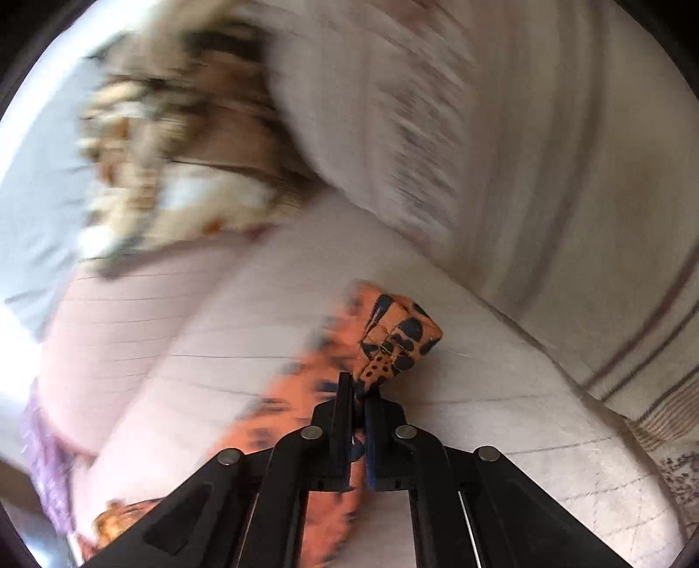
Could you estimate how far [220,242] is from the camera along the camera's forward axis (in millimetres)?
334

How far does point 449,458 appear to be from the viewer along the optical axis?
69 millimetres

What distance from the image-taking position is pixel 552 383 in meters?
0.129

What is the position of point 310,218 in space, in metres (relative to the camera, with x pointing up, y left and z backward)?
(0.098, 0.047, -0.287)

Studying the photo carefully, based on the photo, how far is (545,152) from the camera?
7.3 centimetres

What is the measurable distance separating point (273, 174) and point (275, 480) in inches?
12.24

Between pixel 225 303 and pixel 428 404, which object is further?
pixel 225 303

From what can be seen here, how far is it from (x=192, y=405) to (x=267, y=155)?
0.897 feet

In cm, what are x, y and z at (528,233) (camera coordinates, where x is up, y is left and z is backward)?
(3.6, -8.6, -10.7)

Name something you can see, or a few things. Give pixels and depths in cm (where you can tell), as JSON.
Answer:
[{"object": "striped blanket", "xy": [524, 153], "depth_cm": 8.2}, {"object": "leopard-print cloth", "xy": [399, 335]}]

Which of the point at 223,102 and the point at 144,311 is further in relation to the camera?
the point at 144,311

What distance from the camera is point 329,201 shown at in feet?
0.958

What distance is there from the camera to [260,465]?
67mm

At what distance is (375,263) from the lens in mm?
230

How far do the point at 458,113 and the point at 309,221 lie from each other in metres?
0.213

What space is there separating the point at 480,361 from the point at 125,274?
438mm

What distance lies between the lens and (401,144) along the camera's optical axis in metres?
0.140

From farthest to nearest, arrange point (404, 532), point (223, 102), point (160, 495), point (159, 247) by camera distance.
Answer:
point (159, 247) > point (223, 102) > point (160, 495) > point (404, 532)
